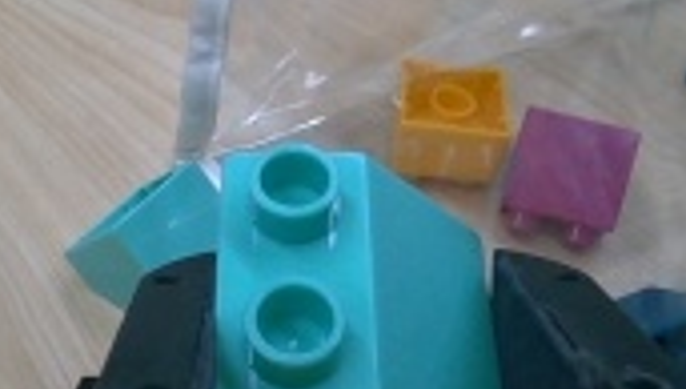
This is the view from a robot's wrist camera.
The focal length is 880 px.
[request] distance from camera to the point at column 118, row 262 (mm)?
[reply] 214 millimeters
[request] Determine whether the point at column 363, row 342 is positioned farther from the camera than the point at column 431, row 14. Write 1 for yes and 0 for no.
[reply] 0
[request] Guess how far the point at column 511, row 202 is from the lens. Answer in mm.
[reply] 250 millimeters
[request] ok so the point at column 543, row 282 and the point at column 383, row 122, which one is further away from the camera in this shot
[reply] The point at column 383, row 122
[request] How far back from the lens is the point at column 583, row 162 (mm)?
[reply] 248 millimeters
